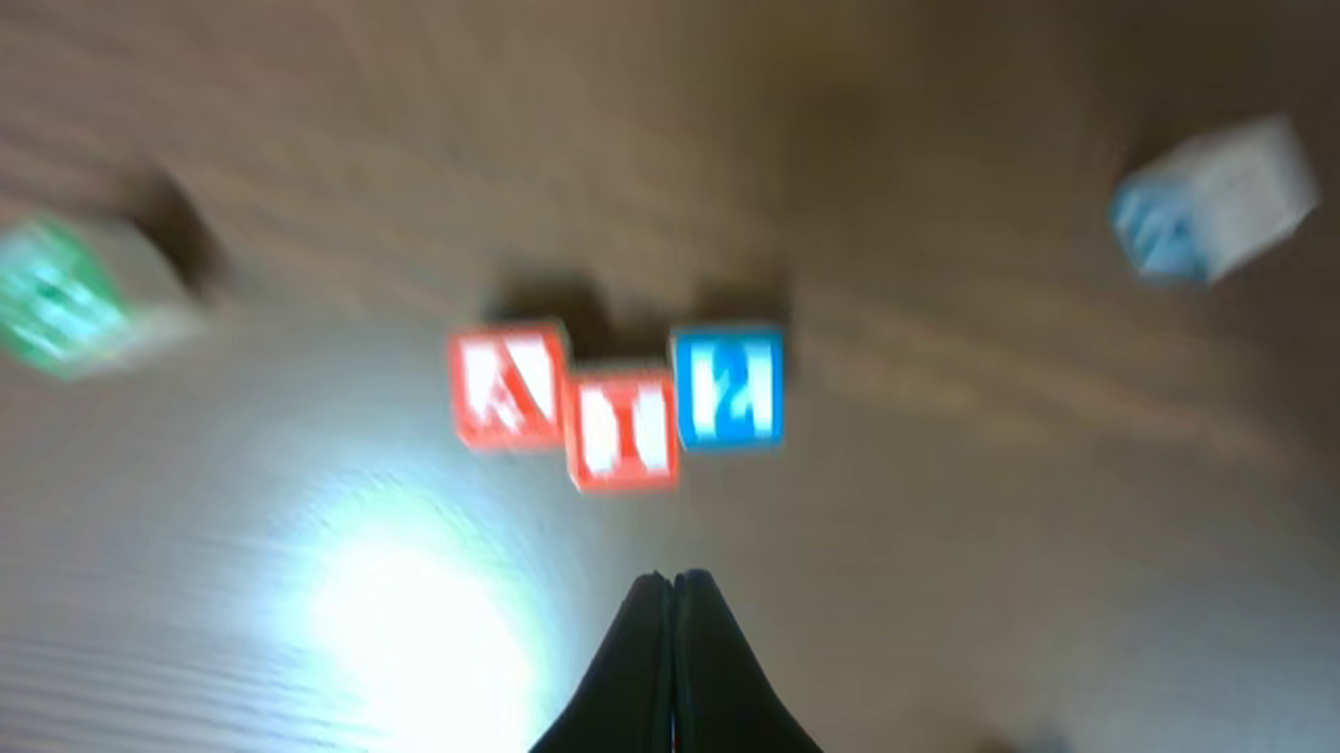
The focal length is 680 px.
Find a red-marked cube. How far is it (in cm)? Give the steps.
Position in the image: (620, 404)
Endpoints: (569, 434), (675, 429)
Apparent size = √((675 - 569)² + (434 - 429)²) = 106 px
Physical size ≈ 3.0 cm
Distance = focal length · physical size / apparent size = 680 · 3.0 / 106 = 19.2 cm
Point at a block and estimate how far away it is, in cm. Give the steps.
Position in the image: (727, 358)
Endpoints: (728, 327), (728, 448)
Apparent size = 448 - 327 = 121 px
Physical size ≈ 3.4 cm
Distance = focal length · physical size / apparent size = 680 · 3.4 / 121 = 19.1 cm
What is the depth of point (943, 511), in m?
0.228
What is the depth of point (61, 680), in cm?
21.4
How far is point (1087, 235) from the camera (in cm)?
21.9
